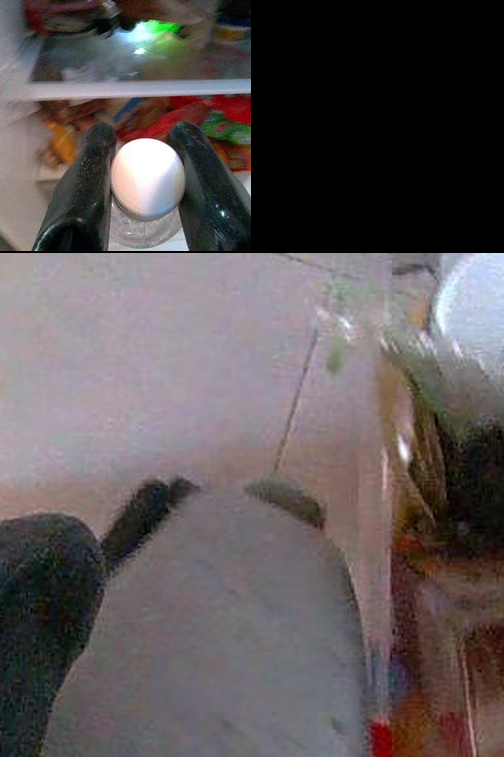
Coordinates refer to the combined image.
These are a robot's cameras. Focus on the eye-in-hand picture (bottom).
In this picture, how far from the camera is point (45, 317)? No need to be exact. Its depth is about 0.57 m.
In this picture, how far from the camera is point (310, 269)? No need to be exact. Its depth is about 0.56 m.
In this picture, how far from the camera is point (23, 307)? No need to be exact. Its depth is about 0.57 m.
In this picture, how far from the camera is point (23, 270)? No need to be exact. Its depth is about 0.56 m.
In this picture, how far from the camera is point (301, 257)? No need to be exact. Its depth is about 0.56 m.
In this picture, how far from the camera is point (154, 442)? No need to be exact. Its depth is about 0.58 m.
